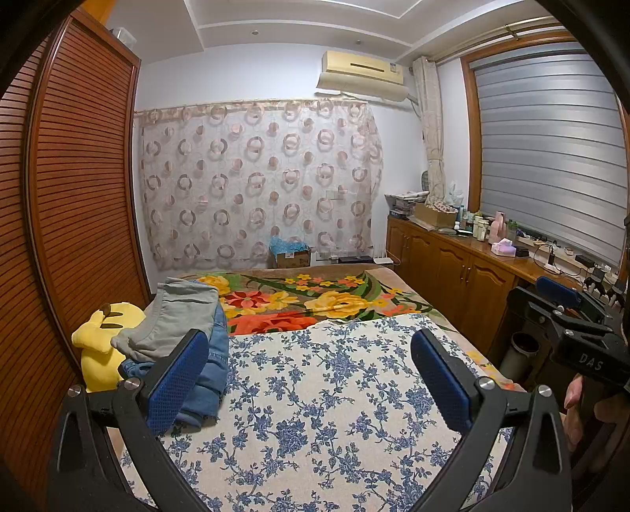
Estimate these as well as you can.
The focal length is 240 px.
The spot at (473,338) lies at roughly 1.328 metres from the camera.
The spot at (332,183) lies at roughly 2.092 metres from the camera.
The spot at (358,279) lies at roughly 1.490 metres from the camera.
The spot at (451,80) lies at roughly 1.456 metres from the camera.
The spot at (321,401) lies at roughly 0.355 metres from the camera.
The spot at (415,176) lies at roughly 2.203 metres from the camera.
